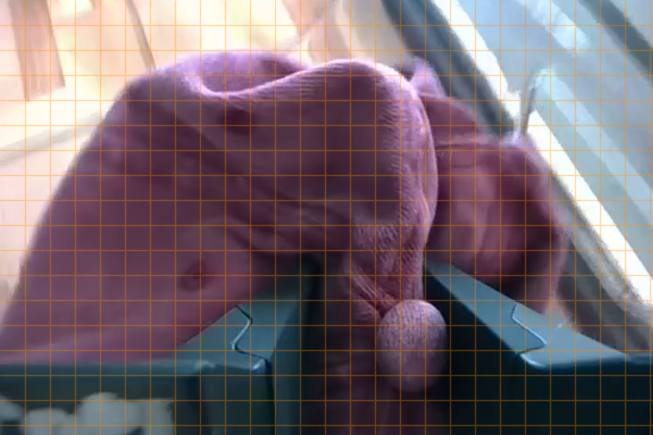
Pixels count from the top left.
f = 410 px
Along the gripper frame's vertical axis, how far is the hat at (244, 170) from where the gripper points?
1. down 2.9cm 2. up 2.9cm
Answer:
2
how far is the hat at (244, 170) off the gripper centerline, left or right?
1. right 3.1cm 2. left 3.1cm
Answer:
2
